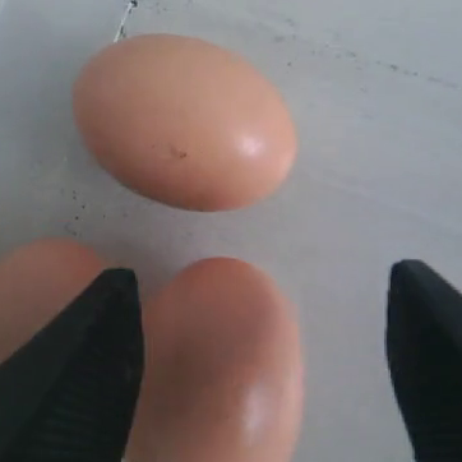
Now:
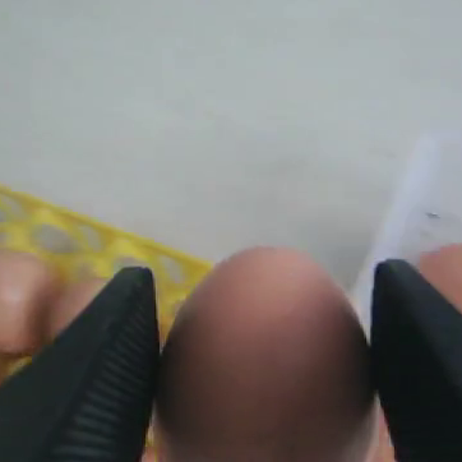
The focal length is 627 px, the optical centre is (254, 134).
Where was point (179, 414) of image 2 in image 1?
moved
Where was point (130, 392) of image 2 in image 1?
on the gripper
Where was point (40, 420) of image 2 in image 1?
on the gripper
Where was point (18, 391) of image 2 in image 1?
on the gripper
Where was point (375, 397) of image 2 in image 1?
on the gripper
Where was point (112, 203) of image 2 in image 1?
out of view
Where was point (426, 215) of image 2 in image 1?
[132, 14]
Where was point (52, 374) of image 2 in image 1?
on the gripper
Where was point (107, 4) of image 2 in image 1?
out of view
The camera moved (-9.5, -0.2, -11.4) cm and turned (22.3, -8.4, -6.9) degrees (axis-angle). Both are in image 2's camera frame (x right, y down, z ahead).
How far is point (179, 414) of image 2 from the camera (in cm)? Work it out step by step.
In image 1: it moved, so can't triangulate
Depth ≈ 10.8 cm
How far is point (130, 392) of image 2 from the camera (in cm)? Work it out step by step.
In image 1: it moves with the camera, so can't triangulate
Depth ≈ 9.8 cm
